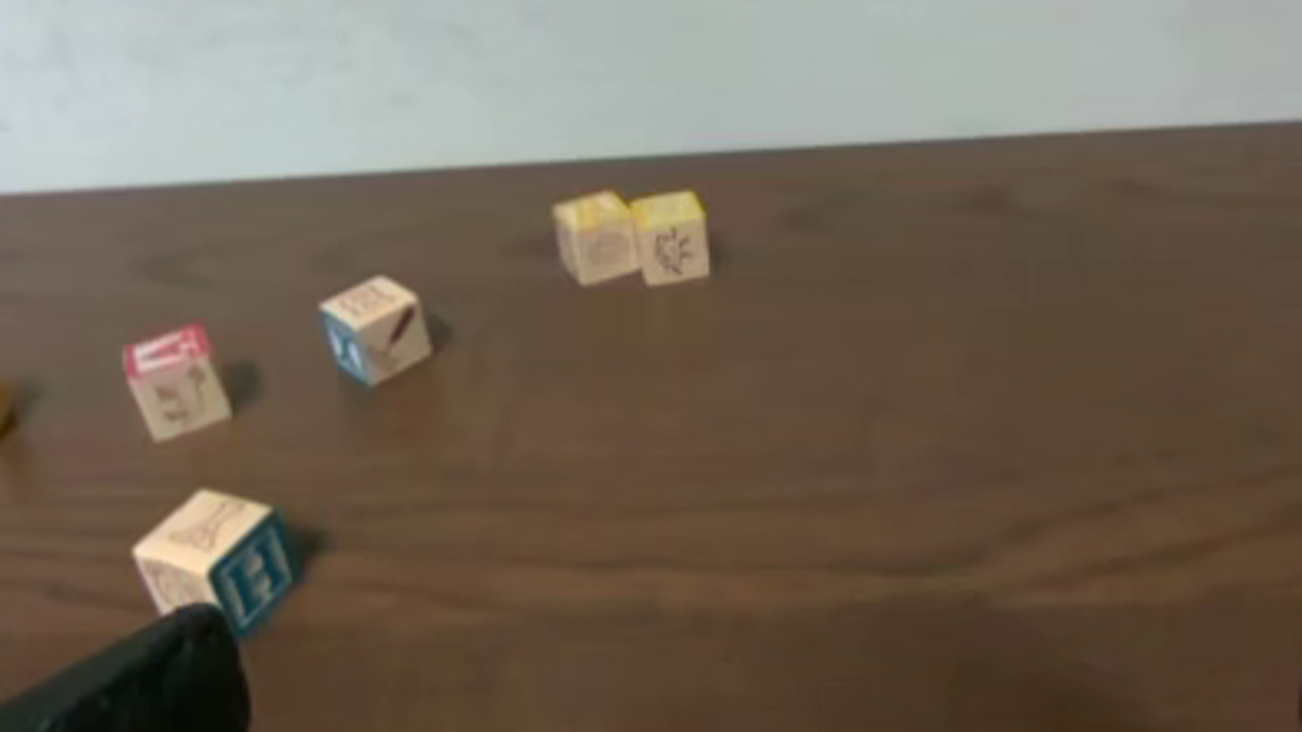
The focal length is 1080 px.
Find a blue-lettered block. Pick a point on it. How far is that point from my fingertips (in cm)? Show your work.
Where the fingertips would meet: at (750, 695), depth ≈ 9.5 cm
Blue-lettered block: at (213, 554), depth ≈ 31.4 cm
Ahead = object depth - fingertip depth = 31.4 - 9.5 = 21.9 cm
Right of the fingertips ≈ -15.8 cm
Down from the fingertips ≈ 4.0 cm
Straight-line distance = sqrt(ahead^2 + right^2 + down^2) = sqrt(21.9^2 + (-15.8)^2 + 4.0^2) = 27.3 cm
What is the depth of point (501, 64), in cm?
58.4
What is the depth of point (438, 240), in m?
0.539
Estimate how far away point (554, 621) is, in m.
0.321
